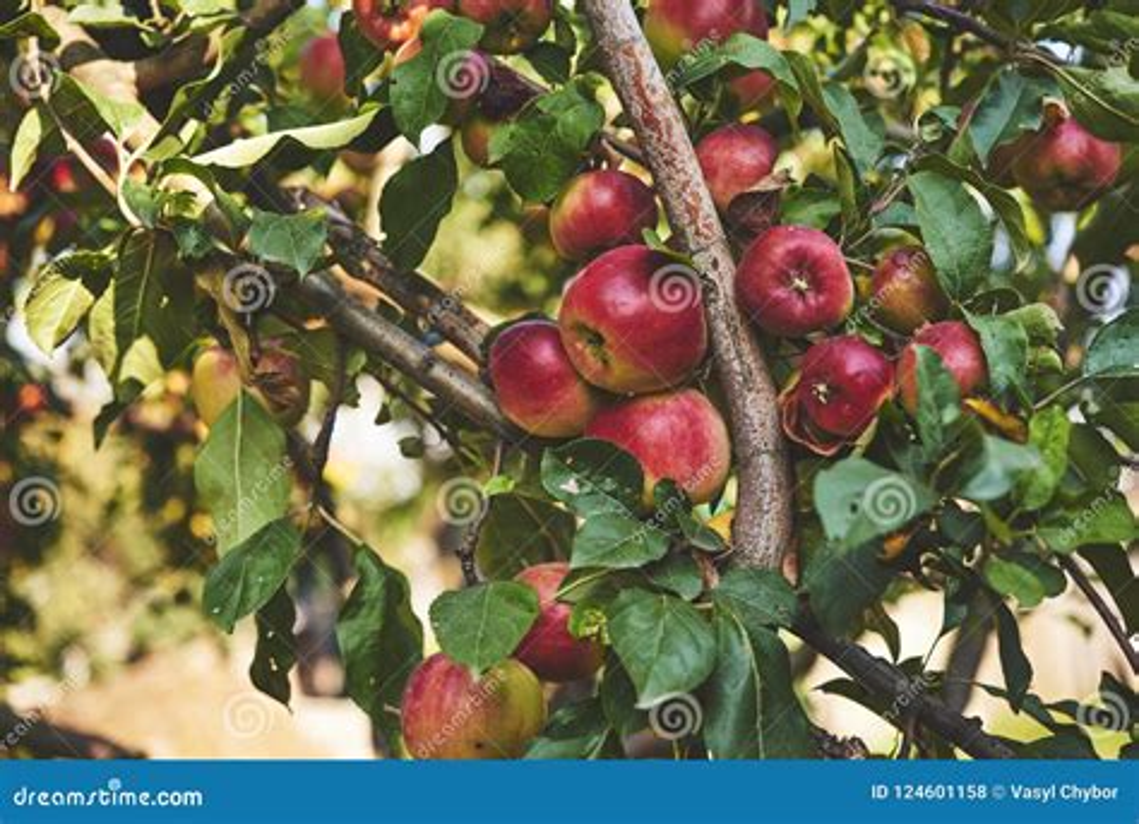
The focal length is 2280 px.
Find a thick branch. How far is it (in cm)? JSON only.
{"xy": [407, 354], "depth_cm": 118.2}
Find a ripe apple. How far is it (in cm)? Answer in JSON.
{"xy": [671, 440], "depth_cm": 107.1}
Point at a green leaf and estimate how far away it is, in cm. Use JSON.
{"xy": [378, 637], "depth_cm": 116.3}
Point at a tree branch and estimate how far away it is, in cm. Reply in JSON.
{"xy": [904, 690], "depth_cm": 105.5}
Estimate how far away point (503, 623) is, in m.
1.012
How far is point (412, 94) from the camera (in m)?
1.119
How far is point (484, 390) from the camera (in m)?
1.177
